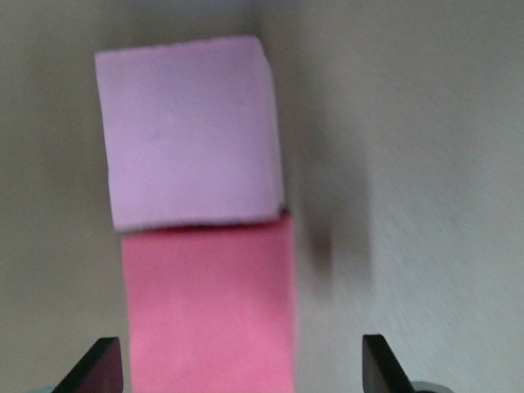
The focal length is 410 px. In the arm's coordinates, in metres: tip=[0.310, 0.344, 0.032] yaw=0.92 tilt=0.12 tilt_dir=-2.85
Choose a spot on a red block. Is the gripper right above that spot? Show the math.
Red block: at (212, 307)
Spot straight below the gripper: (242, 341)
Offset right in the image ~ -0.008 m
Offset up in the image ~ 0.020 m
Image right, in the arm's axes = (cos(yaw), sin(yaw)) = (cos(0.92), sin(0.92)) = (0.606, 0.796)
Image up, in the arm's axes = (-sin(yaw), cos(yaw)) = (-0.796, 0.606)
Move = offset right * image right + offset up * image up = -0.008 * (0.606, 0.796) + 0.020 * (-0.796, 0.606) = (-0.021, 0.006) m
Goal = tip + move = (0.310, 0.344) + (-0.021, 0.006) = (0.289, 0.350) m
Length of the move = sqrt((-0.021)**2 + 0.006**2) = 0.022 m
Lined up (within 0.02 m)? 0.022 >= 0.02, so no
